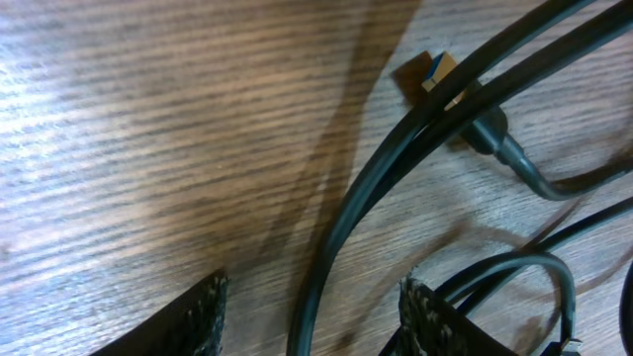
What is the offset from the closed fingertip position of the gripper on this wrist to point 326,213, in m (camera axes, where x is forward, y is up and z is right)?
(0.006, 0.023, 0.004)

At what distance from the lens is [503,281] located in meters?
0.136

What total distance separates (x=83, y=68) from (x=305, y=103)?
0.051 metres

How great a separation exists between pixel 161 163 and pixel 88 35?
0.031 m

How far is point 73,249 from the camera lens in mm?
81

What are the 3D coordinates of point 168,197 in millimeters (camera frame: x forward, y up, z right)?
(85, -5, -39)

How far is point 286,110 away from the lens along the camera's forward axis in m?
0.087

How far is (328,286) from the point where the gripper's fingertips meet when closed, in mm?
18

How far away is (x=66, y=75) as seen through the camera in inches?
2.71

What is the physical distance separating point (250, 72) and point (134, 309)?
0.246 ft

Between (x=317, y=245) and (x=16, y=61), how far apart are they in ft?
0.285

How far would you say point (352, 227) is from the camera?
0.317 ft

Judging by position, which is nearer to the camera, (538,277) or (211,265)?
(211,265)

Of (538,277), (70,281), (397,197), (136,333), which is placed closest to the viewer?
(136,333)

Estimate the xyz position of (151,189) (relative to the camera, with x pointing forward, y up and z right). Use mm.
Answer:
(83, -3, -43)

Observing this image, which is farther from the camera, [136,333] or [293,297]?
[293,297]

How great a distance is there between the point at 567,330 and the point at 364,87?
0.178 metres

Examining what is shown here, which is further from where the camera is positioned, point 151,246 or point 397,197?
point 397,197

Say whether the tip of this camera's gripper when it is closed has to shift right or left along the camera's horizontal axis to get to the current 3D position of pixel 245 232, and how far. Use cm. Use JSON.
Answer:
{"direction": "left", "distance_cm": 2.0}

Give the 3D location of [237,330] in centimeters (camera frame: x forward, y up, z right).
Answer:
(10.6, -5.1, -2.6)

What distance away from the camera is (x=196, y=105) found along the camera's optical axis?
0.260 ft

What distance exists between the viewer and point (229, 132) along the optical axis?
84 millimetres

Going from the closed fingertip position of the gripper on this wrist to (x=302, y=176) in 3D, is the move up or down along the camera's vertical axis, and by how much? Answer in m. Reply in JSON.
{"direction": "up", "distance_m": 0.034}

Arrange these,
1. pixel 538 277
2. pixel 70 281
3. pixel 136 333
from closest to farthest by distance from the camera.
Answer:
pixel 136 333 → pixel 70 281 → pixel 538 277

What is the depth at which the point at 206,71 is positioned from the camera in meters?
0.077

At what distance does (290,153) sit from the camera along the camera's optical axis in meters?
0.091

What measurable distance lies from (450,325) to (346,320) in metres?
0.062
